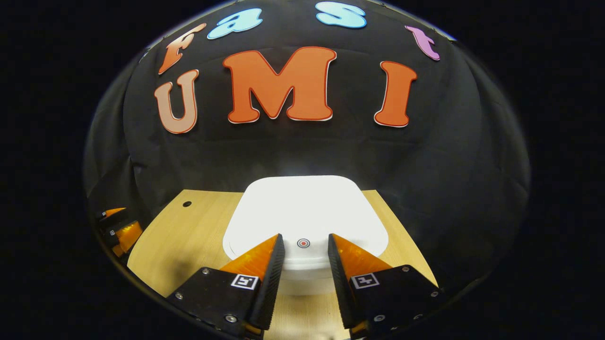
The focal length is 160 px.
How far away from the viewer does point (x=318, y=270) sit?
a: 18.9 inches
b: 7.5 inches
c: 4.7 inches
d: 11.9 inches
c
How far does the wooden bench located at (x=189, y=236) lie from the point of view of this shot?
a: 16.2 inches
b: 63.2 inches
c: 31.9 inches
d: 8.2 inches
a
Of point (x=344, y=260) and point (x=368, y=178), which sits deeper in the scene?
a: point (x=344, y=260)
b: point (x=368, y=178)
b
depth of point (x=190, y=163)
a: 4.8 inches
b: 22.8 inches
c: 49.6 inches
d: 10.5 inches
b
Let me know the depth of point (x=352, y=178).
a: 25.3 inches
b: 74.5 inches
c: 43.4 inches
a
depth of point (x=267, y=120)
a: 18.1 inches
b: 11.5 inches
a
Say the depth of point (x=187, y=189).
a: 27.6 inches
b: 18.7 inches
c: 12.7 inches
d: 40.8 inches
a
